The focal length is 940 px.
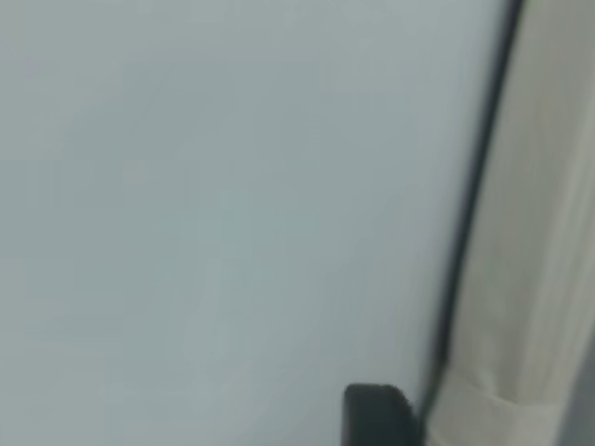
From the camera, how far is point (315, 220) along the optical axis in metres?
0.85

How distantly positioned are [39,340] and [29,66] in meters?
0.20

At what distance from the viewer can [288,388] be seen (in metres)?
0.94

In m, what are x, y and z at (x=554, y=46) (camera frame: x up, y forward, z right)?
(0.183, 1.014, 0.266)

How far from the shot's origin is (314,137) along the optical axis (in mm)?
790

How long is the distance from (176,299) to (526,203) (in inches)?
20.11

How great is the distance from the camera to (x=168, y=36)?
603 millimetres

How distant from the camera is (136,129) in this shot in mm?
615

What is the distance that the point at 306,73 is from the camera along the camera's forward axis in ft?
2.44

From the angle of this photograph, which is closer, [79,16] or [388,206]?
[79,16]

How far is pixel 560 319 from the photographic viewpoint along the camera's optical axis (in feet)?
3.74

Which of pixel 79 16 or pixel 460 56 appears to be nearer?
pixel 79 16

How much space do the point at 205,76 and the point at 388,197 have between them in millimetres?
329

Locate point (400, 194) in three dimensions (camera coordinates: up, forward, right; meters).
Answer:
(0.028, 0.944, 0.102)

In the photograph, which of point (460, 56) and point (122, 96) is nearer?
point (122, 96)

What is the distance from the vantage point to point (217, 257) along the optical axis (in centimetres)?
74.6

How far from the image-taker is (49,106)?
21.91 inches

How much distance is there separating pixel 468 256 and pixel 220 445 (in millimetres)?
433

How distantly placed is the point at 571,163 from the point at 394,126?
251mm

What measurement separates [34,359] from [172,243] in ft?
0.43

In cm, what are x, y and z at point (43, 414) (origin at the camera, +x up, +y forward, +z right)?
(-14.0, 67.6, -18.5)
